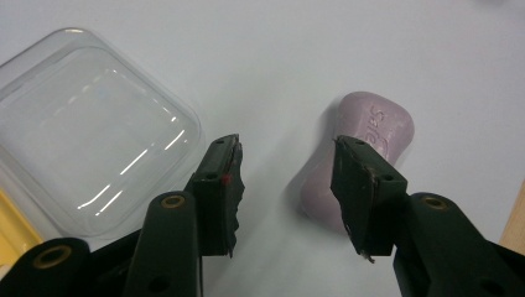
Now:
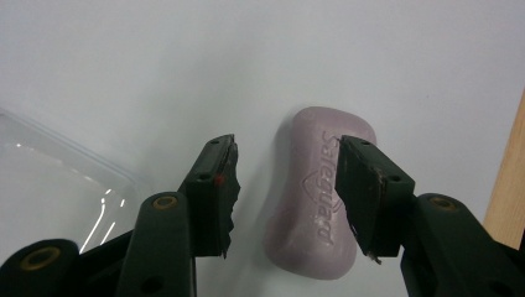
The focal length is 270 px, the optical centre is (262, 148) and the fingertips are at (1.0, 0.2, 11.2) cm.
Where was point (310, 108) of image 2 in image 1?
[357, 92]
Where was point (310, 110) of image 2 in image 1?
[357, 94]
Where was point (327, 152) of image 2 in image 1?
[373, 123]
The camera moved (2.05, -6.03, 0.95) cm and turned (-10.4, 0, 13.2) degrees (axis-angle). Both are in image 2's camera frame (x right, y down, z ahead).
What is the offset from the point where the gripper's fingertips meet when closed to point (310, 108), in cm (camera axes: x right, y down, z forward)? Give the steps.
Match in image 1: (357, 92)
Lens distortion: small
Without the rotation = (357, 92) rotated by (10.4, 0, -13.2) degrees = (341, 17)
Disparity in y = 17 − 108 = -91 px
Pixels from centre = 17 − 148 = -131 px
Depth = (focal length × move down − pixels from centre × move ahead) ÷ disparity = (270 × (-6.03) − (-131) × 0.95) ÷ (-91) = (-1628.1 − (-124.45)) ÷ (-91) = -1503.65 ÷ (-91) = 16.5 cm
Right of the camera = (x − centre x) × depth ÷ focal length = (310 − 262) × 16.5 ÷ 270 = 2.9 cm
Down from the camera = (y − centre y) × depth ÷ focal length = (108 − 148) × 16.5 ÷ 270 = -2.4 cm
Offset = (right, down, depth) − fingertips = (2.9, -2.4, 16.5) − (1.0, 0.2, 11.2) = (1.9, -2.6, 5.3) cm
Would closing now pinch that exact spot? no
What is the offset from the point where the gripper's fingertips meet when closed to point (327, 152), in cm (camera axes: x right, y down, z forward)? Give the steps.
Match in image 1: (373, 123)
Lens distortion: small
Without the rotation = (373, 123) rotated by (10.4, 0, -13.2) degrees = (363, 46)
Disparity in y = 46 − 152 = -106 px
Pixels from centre = 46 − 148 = -102 px
Depth = (focal length × move down − pixels from centre × move ahead) ÷ disparity = (270 × (-6.03) − (-102) × 0.95) ÷ (-106) = (-1628.1 − (-96.9)) ÷ (-106) = -1531.2 ÷ (-106) = 14.4 cm
Right of the camera = (x − centre x) × depth ÷ focal length = (327 − 262) × 14.4 ÷ 270 = 3.5 cm
Down from the camera = (y − centre y) × depth ÷ focal length = (152 − 148) × 14.4 ÷ 270 = 0.2 cm
Offset = (right, down, depth) − fingertips = (3.5, 0.2, 14.4) − (1.0, 0.2, 11.2) = (2.5, 0.0, 3.2) cm
Would closing now pinch that exact spot? no
